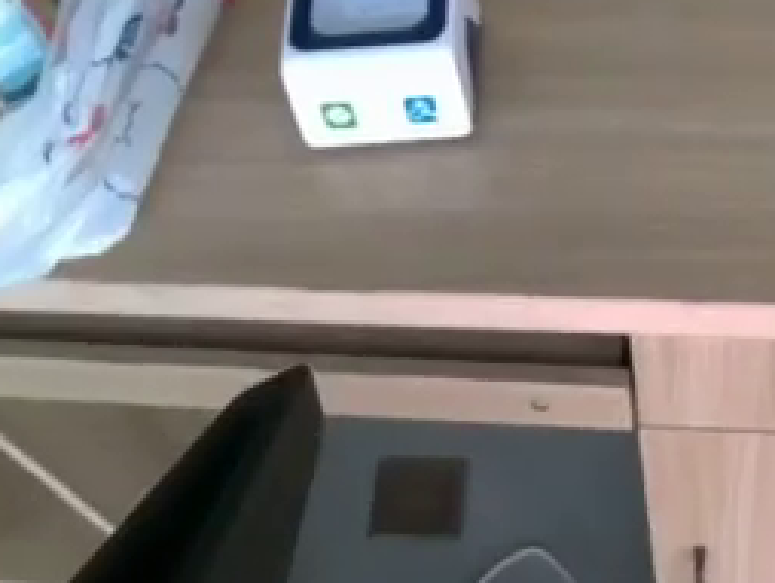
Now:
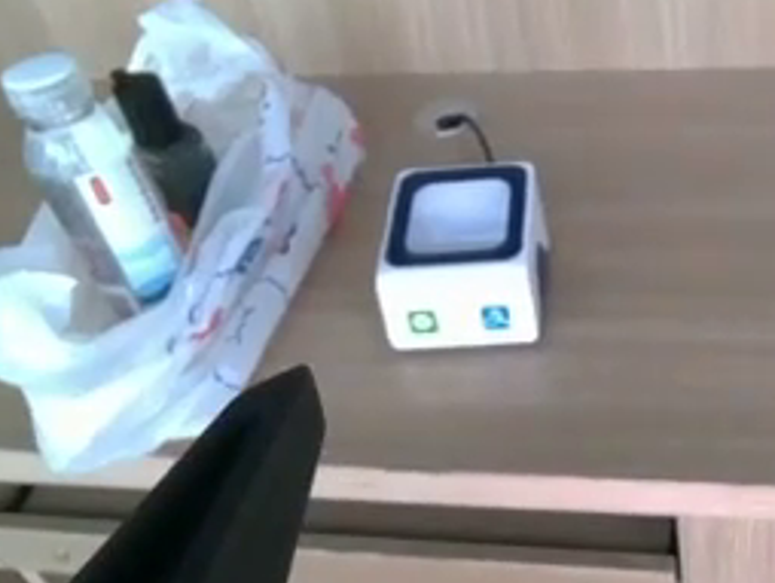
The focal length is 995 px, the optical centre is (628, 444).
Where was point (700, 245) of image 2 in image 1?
[652, 16]
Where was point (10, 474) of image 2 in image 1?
out of view
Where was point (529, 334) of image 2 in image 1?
[459, 127]
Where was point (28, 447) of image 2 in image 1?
out of view
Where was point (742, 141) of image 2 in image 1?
out of view
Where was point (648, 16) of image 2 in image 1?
out of view
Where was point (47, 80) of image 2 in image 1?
out of view
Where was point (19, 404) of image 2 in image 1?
out of view
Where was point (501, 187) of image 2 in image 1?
out of view
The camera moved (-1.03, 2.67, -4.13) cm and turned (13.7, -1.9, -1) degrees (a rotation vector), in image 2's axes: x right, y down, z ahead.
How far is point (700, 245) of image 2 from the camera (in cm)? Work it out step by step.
Match in image 1: (652, 16)
Lens distortion: small
Without the rotation = (652, 16) rotated by (-13.7, 1.9, 1) degrees = (687, 276)
Parallax in y = 276 - 245 = 31 px
Pixels from centre = 276 - 444 = -168 px
Depth = (focal length · move down - pixels from centre · move ahead) / parallax = (995 · 2.67 - (-168) · (-4.13)) / 31 = (2656.65 - 693.84) / 31 = 1962.81 / 31 = 63.3 cm
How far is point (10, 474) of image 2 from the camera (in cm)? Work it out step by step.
Match in image 1: out of view, so can't triangulate
Estimated depth ≈ 55.5 cm
